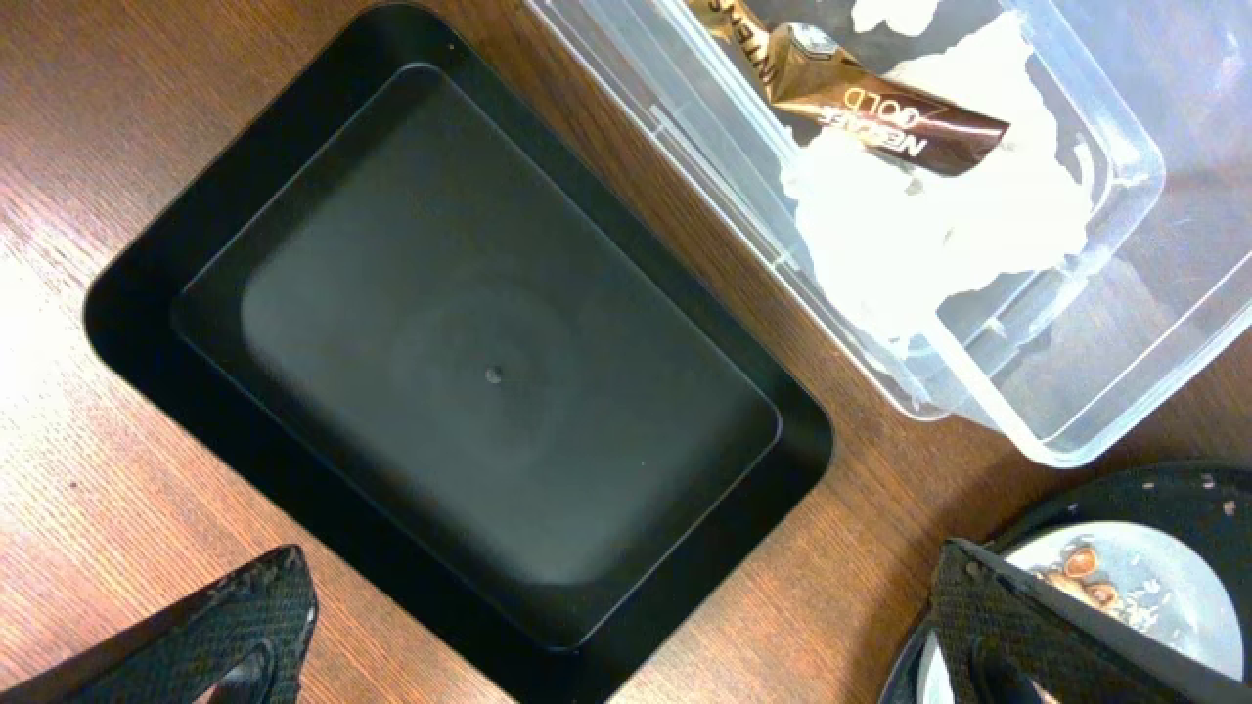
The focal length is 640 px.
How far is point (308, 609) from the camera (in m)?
0.095
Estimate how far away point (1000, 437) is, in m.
0.340
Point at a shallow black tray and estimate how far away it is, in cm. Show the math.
Location: (398, 309)
Edge pixels: (229, 146), (693, 606)
Size in pixels = √((693 - 229)² + (606 - 146)²) = 653 px
True size ≈ 27.6 cm
Depth = focal length × true size / size in pixels = 640 × 27.6 / 653 = 27.1 cm
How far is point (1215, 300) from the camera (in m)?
0.239
